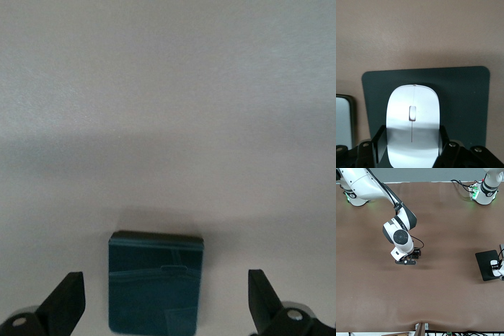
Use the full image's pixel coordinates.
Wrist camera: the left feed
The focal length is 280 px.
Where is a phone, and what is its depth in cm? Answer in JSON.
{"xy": [156, 284], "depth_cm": 21.0}
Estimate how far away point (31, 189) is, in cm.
21.5
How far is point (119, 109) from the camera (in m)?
0.20
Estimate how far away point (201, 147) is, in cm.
20.4
